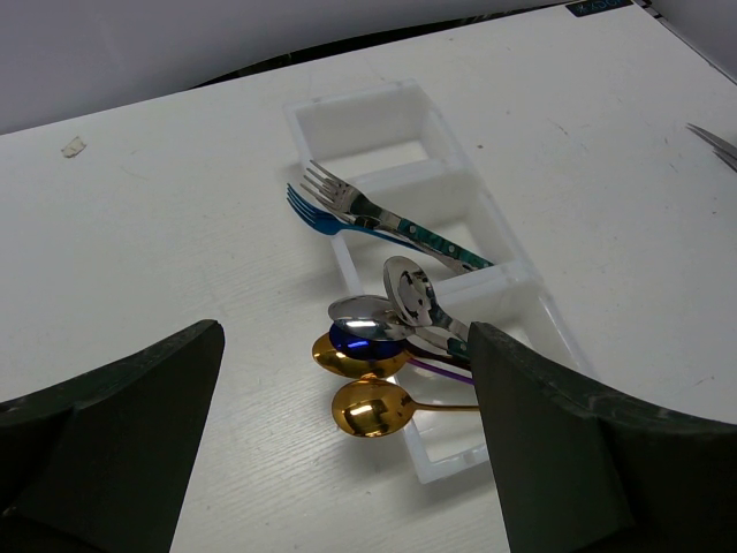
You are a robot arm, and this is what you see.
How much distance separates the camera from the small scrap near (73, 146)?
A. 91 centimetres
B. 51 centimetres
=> B.
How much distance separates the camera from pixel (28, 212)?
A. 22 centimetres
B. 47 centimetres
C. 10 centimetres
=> B.
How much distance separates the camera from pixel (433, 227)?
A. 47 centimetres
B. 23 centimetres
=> A.
